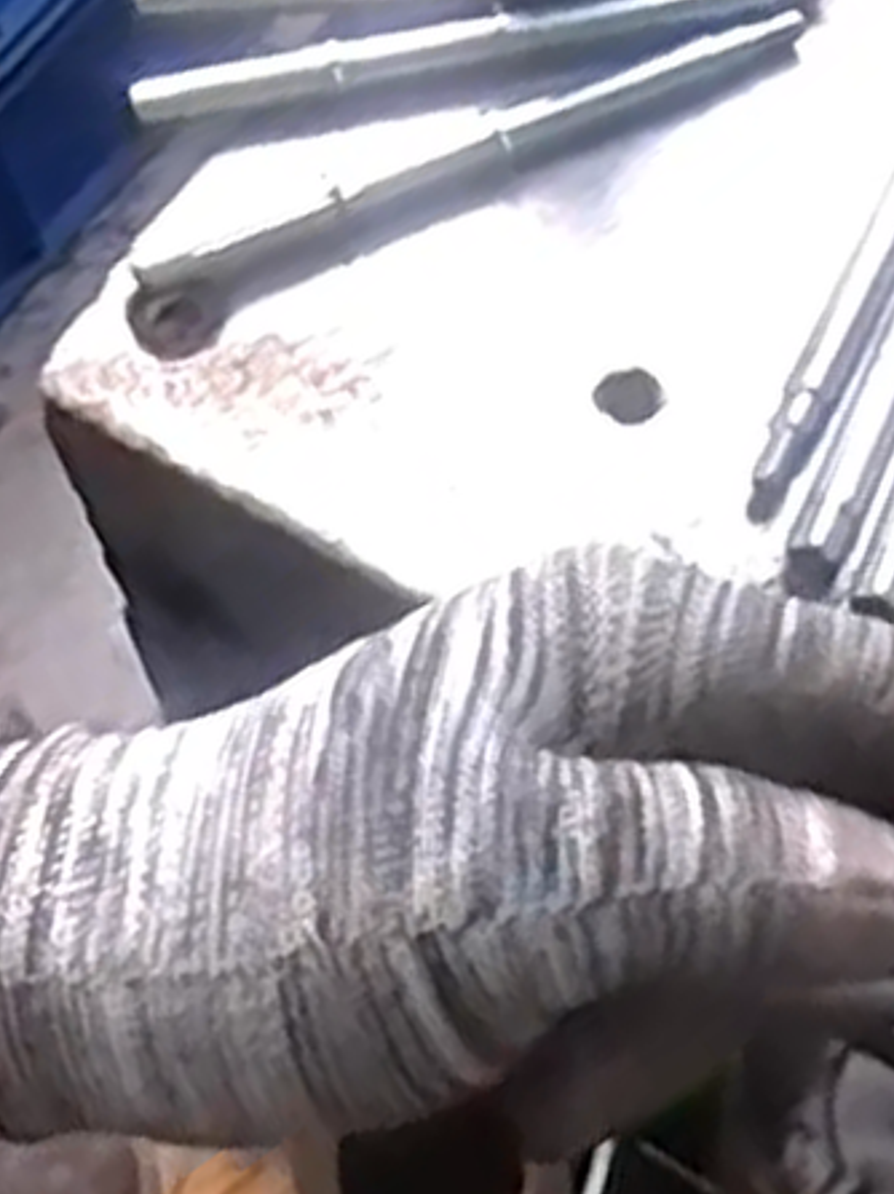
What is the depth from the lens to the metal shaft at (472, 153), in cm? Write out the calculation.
Edges: (138, 295), (806, 23)
Actual size across the view: about 16.3 cm
Size in the image = sqrt((806 - 138)^2 + (295 - 23)^2) = 721 px
Focal length: about 2010 px
Distance = focal length * actual size / size in the image = 2010 * 16.3 / 721 = 45.4 cm
